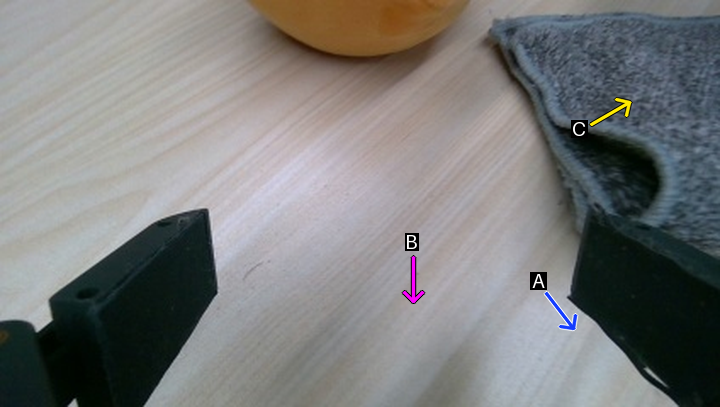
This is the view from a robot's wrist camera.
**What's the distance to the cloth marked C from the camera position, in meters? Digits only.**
0.16

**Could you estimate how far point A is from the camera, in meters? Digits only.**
0.13

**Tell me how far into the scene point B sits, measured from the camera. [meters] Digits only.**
0.14

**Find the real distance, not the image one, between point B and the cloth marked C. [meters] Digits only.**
0.13

